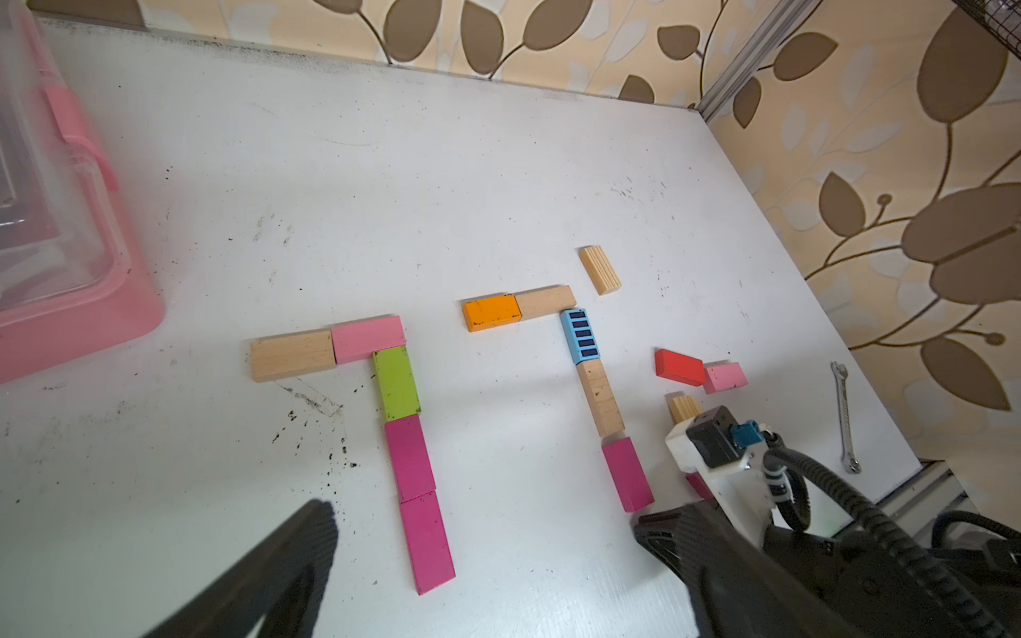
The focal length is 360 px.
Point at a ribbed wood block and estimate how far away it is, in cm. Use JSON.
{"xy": [601, 269], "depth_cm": 45.1}
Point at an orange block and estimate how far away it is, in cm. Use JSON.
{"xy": [492, 312], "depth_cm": 37.3}
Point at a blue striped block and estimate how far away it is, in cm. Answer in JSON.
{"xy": [579, 336], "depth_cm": 40.2}
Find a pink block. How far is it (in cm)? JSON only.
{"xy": [725, 378], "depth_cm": 44.3}
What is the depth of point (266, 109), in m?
0.404
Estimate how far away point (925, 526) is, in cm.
46.7
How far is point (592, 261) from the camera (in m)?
0.453
